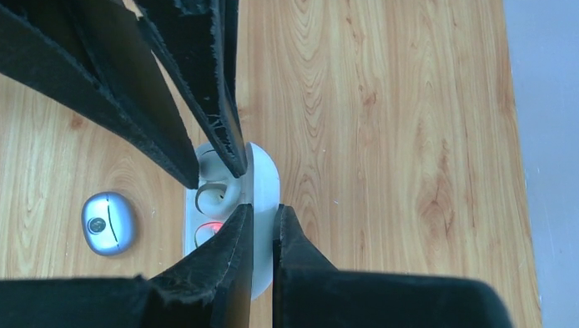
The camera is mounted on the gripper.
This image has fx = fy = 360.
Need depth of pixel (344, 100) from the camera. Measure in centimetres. 46.8
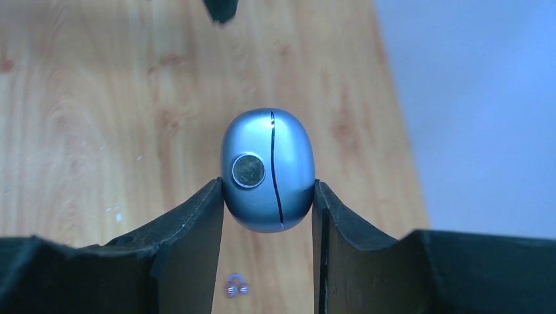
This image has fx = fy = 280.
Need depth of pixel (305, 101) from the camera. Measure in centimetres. 45.7
